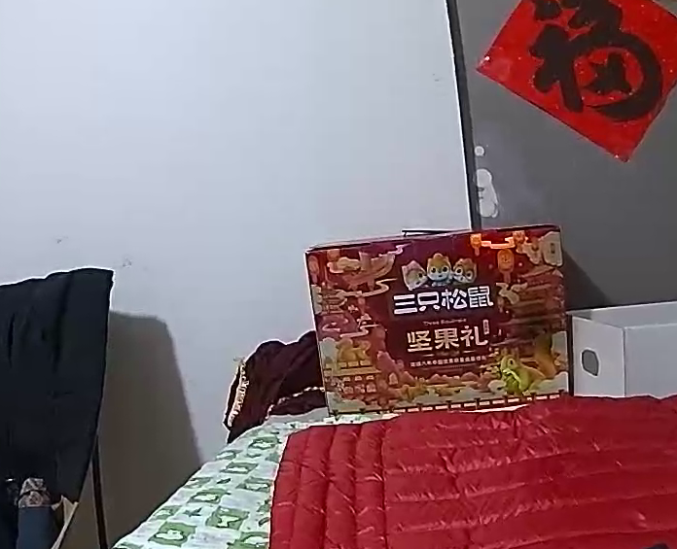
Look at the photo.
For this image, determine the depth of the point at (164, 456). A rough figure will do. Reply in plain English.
The depth of the point at (164, 456) is 48 inches.
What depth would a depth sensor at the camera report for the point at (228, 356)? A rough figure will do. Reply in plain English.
The scene depth at the point at (228, 356) is 46 inches.
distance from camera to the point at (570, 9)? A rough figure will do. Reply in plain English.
The camera sees the point at (570, 9) at a depth of 39 inches.
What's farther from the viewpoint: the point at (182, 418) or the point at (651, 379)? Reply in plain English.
Comparing the point at (182, 418) with the point at (651, 379), the object at greater depth is the point at (182, 418).
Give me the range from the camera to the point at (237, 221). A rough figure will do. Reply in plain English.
The point at (237, 221) sits 45 inches from the camera.
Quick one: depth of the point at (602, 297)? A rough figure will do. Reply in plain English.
From the viewpoint of this photo, the point at (602, 297) is 40 inches away.
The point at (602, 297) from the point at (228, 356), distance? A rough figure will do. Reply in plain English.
The actual distance between the point at (602, 297) and the point at (228, 356) is close to 28 inches.
